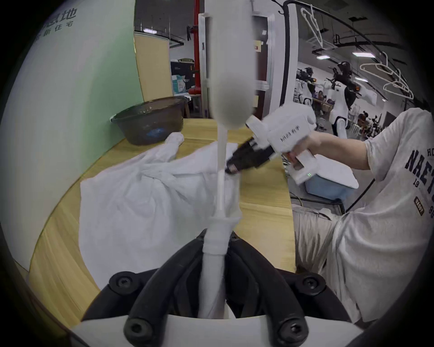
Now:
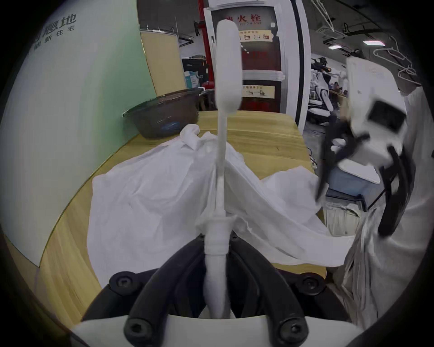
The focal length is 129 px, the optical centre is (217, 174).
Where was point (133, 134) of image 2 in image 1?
[119, 139]
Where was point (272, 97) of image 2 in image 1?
[256, 106]
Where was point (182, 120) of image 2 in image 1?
[167, 127]
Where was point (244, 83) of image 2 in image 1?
hidden
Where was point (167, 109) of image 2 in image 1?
[154, 117]
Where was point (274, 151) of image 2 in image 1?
hidden
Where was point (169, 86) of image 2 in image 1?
[156, 91]
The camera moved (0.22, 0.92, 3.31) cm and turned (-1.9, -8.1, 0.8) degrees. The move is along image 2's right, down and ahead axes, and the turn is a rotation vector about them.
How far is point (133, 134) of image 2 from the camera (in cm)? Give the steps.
Match in image 1: (119, 139)
Lens distortion: too large to triangulate
Depth by eye ≈ 57.4 cm
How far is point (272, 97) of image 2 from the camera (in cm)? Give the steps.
Match in image 1: (256, 106)
Lens distortion: too large to triangulate
Depth by eye ≈ 99.5 cm
